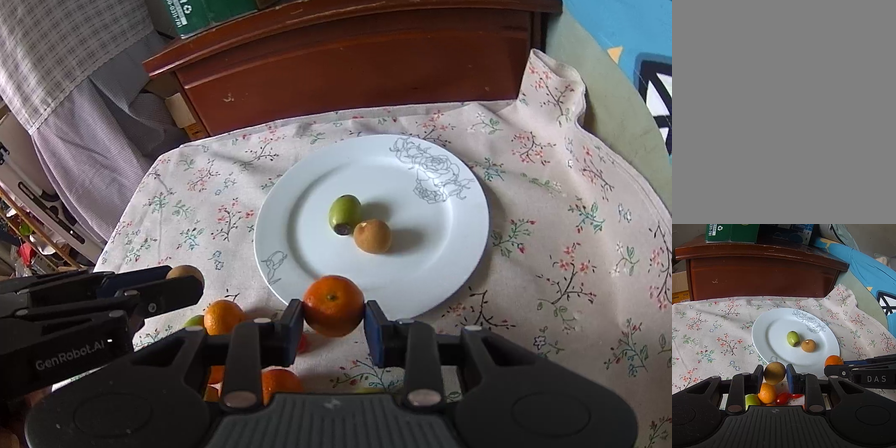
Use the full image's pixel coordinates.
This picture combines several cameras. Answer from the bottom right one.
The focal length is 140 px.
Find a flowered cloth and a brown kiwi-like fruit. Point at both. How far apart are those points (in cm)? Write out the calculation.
Flowered cloth: at (700, 336), depth ≈ 27.0 cm
Brown kiwi-like fruit: at (774, 372), depth ≈ 14.5 cm
Difference in the image plane ≈ 16.4 cm
Depth difference = 27.0 - 14.5 = 12.5 cm
Distance = √(difference in the image plane² + depth difference²) = √(16.4² + 12.5²) = 20.6 cm
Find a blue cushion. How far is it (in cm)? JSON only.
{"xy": [888, 294], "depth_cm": 26.5}
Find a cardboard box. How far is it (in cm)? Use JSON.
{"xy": [674, 287], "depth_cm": 36.3}
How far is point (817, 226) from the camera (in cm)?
45.1
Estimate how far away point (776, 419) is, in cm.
5.3
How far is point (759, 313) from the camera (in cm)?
34.7
